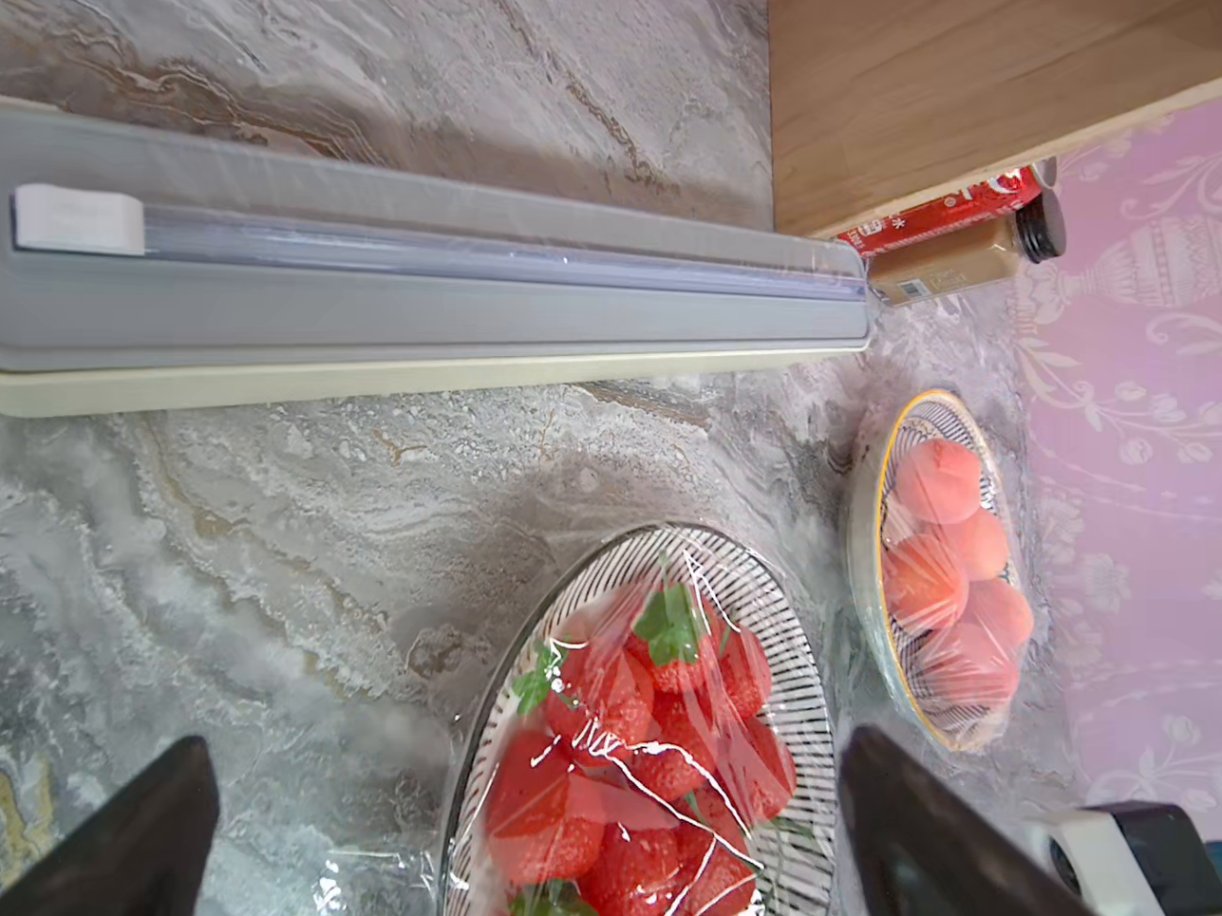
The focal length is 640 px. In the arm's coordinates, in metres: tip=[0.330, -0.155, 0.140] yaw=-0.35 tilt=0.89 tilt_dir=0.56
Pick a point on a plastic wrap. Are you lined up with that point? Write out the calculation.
Plastic wrap: pixel (643, 810)
Where the gripper would land if lowered straight down: (276, 645)
Error right in the image ≈ 0.112 m
Error up in the image ≈ -0.056 m
Image right, in the arm's axes = (cos(yaw), sin(yaw)) = (cos(-0.35), sin(-0.35)) = (0.939, -0.343)
Image up, in the arm's axes = (-sin(yaw), cos(yaw)) = (0.343, 0.939)
Move = error right × image right + error up × image up = 0.112 × (0.939, -0.343) + (-0.056) × (0.343, 0.939) = (0.086, -0.091) m
New position = tip + move = (0.330, -0.155) + (0.086, -0.091) = (0.416, -0.246) m
Length of the move = √(0.086² + (-0.091)²) = 0.125 m
Lined up (within 0.02 m)? 0.125 ≥ 0.02, so no
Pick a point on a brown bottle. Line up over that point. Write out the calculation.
Brown bottle: pixel (985, 252)
Where the gripper would land if lowered straight down: (276, 645)
Error right in the image ≈ 0.394 m
Error up in the image ≈ 0.191 m
Image right, in the arm's axes = (cos(yaw), sin(yaw)) = (cos(-0.35), sin(-0.35)) = (0.939, -0.343)
Image up, in the arm's axes = (-sin(yaw), cos(yaw)) = (0.343, 0.939)
Move = error right × image right + error up × image up = 0.394 × (0.939, -0.343) + 0.191 × (0.343, 0.939) = (0.435, 0.044) m
New position = tip + move = (0.330, -0.155) + (0.435, 0.044) = (0.765, -0.111) m
Length of the move = √(0.435² + 0.044²) = 0.437 m
Already lined up (within 0.02 m)? 0.437 ≥ 0.02, so no
